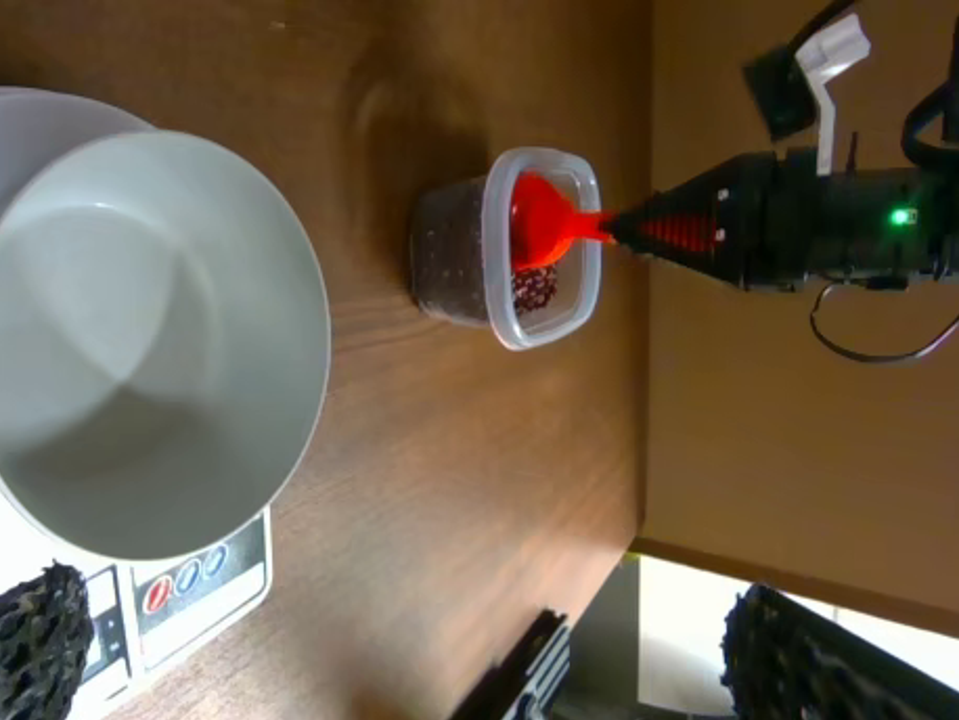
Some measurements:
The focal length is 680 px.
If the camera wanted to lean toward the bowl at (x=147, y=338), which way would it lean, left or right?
left
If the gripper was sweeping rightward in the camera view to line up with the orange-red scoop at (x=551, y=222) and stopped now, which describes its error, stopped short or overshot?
stopped short
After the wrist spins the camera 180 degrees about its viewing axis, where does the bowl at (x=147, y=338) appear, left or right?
right
